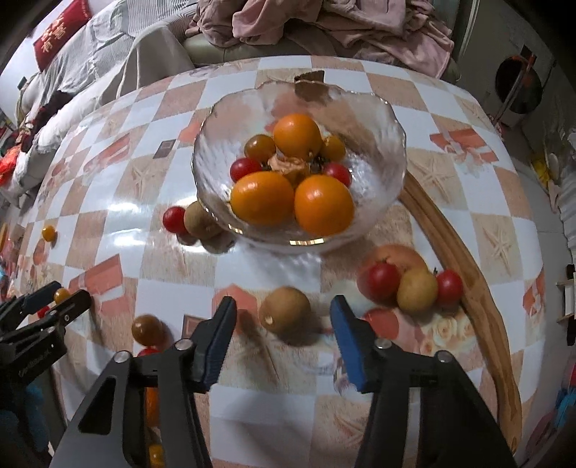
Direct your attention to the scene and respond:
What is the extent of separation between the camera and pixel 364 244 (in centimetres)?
13.5

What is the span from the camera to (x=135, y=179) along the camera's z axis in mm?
175

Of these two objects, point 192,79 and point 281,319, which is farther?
point 192,79

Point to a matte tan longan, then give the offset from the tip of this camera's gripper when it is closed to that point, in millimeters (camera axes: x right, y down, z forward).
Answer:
(199, 220), offset (-52, -52, -2)

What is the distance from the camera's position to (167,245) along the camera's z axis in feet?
0.481

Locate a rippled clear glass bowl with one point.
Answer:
(299, 158)

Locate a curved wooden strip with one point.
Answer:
(479, 288)

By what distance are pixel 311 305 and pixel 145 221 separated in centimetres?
14.3

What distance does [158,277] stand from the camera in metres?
0.140

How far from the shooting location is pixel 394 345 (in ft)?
0.235

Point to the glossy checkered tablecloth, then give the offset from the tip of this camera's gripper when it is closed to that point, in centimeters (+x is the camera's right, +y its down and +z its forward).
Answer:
(252, 407), offset (-1.9, 6.1, -2.2)

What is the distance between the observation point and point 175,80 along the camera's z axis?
225 mm

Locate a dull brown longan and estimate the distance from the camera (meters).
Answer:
[284,314], 0.103 meters

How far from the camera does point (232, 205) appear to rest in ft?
0.398

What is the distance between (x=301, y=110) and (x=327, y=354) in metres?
0.167

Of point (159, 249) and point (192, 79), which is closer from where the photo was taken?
point (159, 249)

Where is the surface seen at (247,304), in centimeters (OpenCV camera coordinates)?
(-2.1, 3.6, 12.9)

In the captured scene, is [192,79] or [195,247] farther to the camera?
[192,79]

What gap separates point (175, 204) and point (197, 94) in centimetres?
15.9

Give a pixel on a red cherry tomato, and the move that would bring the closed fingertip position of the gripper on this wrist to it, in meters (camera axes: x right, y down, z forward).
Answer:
(174, 219), offset (-0.074, -0.054, 0.006)

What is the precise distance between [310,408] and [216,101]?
0.941 ft

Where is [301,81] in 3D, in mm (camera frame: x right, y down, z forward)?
(13, -116, 125)

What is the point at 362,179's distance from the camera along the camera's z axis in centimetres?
14.1
